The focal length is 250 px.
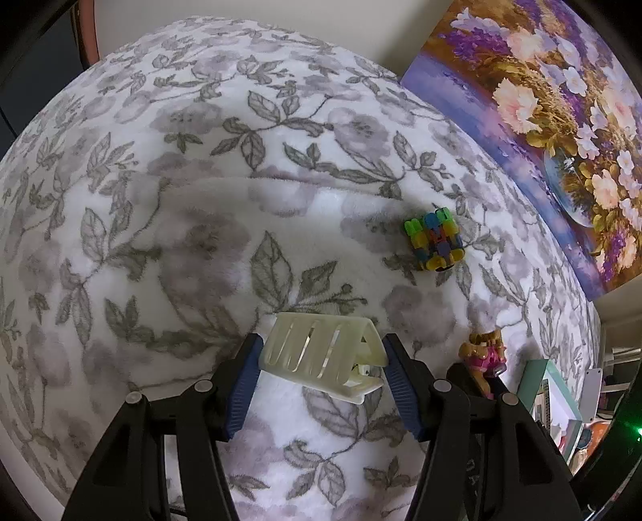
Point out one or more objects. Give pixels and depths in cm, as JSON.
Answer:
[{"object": "cream slotted plastic holder", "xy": [321, 355], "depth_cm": 9.2}, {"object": "floral blanket", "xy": [201, 200], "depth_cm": 14.6}]

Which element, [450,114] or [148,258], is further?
[450,114]

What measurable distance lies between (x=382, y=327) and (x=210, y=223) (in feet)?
0.437

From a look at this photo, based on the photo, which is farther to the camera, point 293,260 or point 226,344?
point 293,260

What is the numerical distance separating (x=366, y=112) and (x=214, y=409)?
0.275 meters

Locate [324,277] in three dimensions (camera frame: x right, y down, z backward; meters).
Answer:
(0.003, 0.001, -0.158)

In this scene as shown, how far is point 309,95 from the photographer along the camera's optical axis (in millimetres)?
205

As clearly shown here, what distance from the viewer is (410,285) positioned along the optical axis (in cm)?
17.3

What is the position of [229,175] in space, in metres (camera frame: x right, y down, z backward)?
(-0.065, -0.072, -0.160)

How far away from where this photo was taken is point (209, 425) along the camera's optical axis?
0.061m

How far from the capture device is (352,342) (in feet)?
0.287

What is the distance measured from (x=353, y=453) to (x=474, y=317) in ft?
0.482

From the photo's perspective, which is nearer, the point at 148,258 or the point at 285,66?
the point at 148,258

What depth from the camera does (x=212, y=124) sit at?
0.554 feet

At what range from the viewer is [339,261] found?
0.536 ft

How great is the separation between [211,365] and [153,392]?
1.77 inches

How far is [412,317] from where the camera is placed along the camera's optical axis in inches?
6.57

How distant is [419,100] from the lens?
10.07 inches
